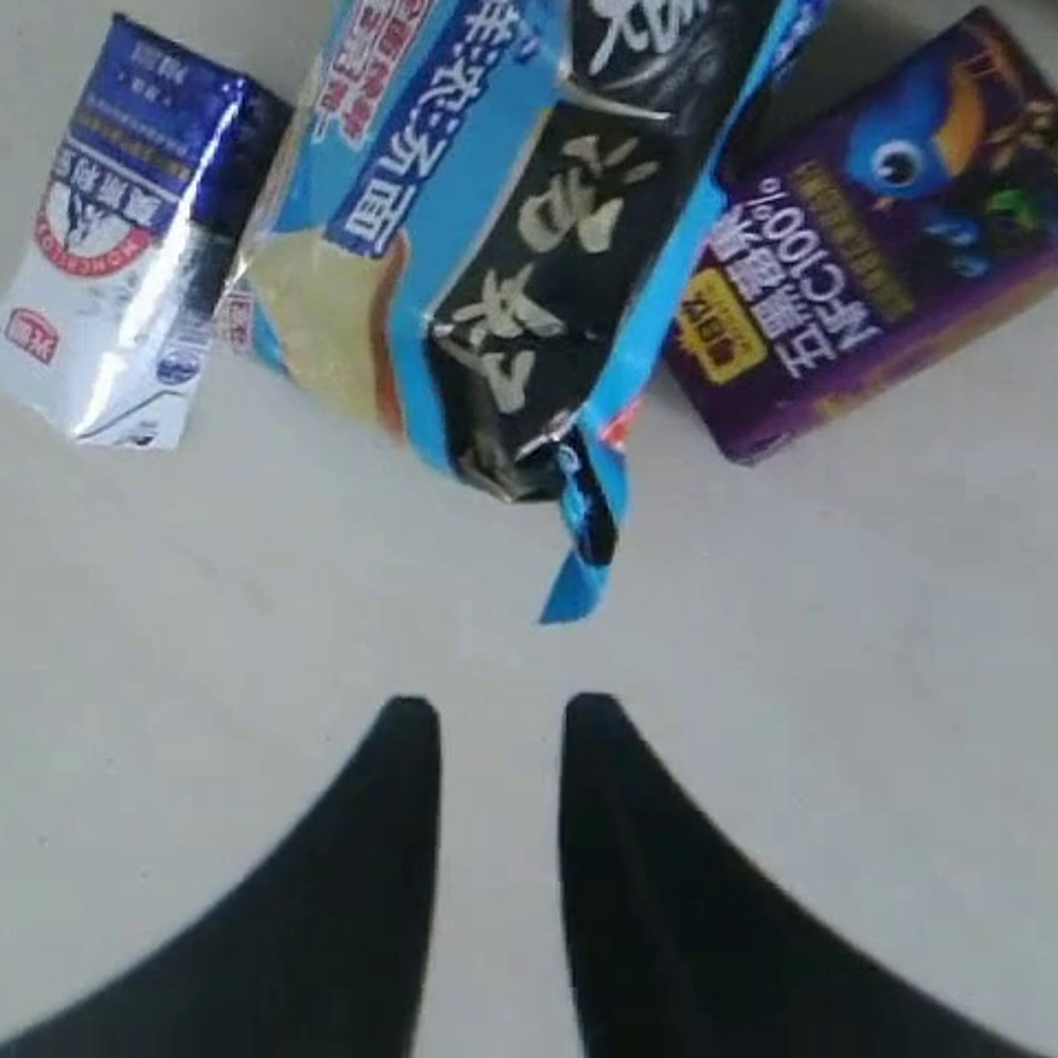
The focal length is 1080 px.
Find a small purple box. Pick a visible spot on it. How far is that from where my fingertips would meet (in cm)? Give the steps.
Where the fingertips would meet: at (499, 771), depth ≈ 12.0 cm
Small purple box: at (951, 192), depth ≈ 20.4 cm
Forward = object depth − fingertip depth = 20.4 − 12.0 = 8.4 cm
Right of the fingertips ≈ 8.4 cm
Down from the fingertips ≈ -8.6 cm
Total distance = √(forward² + right² + down²) = √(8.4² + 8.4² + (-8.6)²) = 14.7 cm
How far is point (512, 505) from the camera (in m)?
0.268
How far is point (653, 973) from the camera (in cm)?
6.8
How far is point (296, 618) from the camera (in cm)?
29.2
